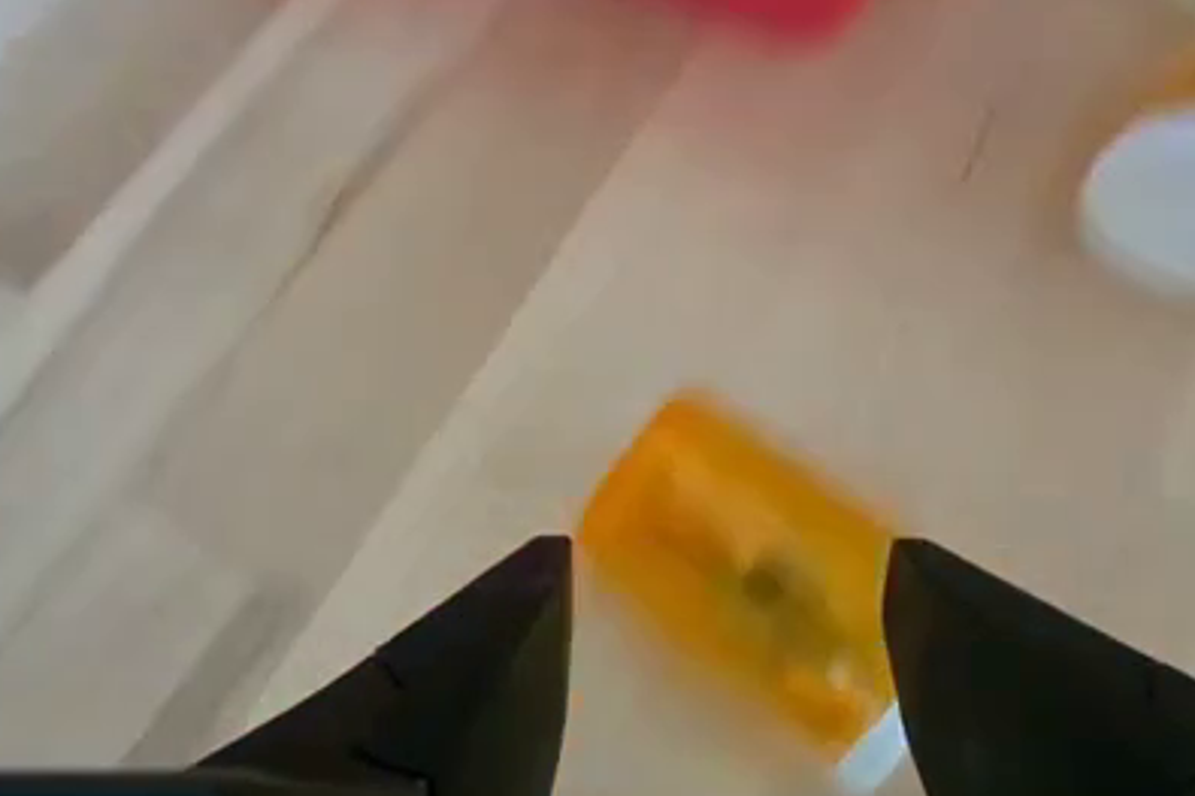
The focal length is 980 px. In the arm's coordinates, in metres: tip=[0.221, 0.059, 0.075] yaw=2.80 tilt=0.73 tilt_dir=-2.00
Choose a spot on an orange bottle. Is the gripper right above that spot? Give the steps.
Orange bottle: at (736, 546)
Spot straight below the gripper: (659, 688)
Offset right in the picture ≈ 0.012 m
Offset up in the picture ≈ 0.023 m
Picture right, in the arm's axes = (cos(yaw), sin(yaw)) = (cos(2.80), sin(2.80)) = (-0.942, 0.335)
Picture up, in the arm's axes = (-sin(yaw), cos(yaw)) = (-0.335, -0.942)
Move = offset right · picture right + offset up · picture up = 0.012 · (-0.942, 0.335) + 0.023 · (-0.335, -0.942) = (-0.019, -0.018) m
Target = tip + move = (0.221, 0.059) + (-0.019, -0.018) = (0.202, 0.041) m
Distance to move = √((-0.019)² + (-0.018)²) = 0.026 m
Lined up (within 0.02 m)? 0.026 ≥ 0.02, so no
